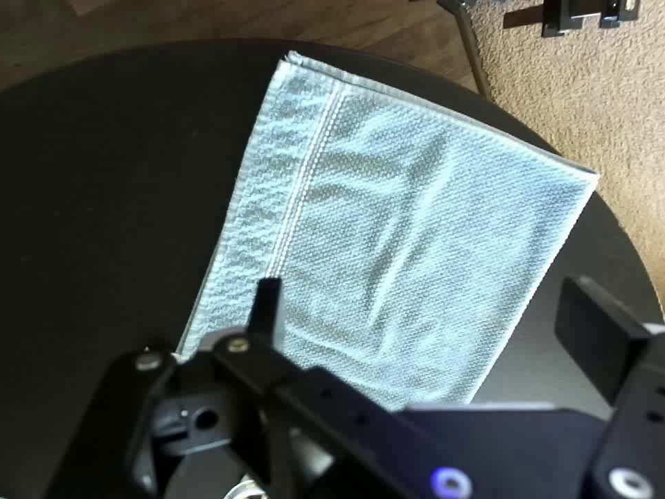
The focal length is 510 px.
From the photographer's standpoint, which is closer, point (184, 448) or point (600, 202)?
point (184, 448)

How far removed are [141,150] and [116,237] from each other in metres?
0.092

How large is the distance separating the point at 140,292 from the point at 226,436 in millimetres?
440

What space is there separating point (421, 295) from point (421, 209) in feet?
0.318

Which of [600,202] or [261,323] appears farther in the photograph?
[600,202]

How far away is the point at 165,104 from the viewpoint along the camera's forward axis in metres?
0.457

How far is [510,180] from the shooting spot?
511 mm

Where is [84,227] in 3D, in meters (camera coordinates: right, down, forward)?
(-0.240, -0.021, 0.491)

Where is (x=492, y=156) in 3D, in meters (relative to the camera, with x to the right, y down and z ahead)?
(0.157, -0.091, 0.500)

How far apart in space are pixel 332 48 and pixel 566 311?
360 millimetres

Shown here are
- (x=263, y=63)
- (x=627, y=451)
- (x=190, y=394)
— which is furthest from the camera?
(x=263, y=63)

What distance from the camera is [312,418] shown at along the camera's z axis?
8.5 cm

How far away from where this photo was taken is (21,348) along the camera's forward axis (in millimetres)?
532

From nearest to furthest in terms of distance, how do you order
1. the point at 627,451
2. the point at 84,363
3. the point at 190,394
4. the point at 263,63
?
the point at 627,451 → the point at 190,394 → the point at 263,63 → the point at 84,363

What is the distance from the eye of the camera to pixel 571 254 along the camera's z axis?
1.801 ft

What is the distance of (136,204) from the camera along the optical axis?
1.598 feet

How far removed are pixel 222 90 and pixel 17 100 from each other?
179 mm

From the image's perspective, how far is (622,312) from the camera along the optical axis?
134 mm

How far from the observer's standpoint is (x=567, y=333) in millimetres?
157

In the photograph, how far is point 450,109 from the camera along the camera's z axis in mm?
481

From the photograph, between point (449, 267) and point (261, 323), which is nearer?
point (261, 323)

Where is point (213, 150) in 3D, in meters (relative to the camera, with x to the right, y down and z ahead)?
(-0.112, -0.092, 0.475)
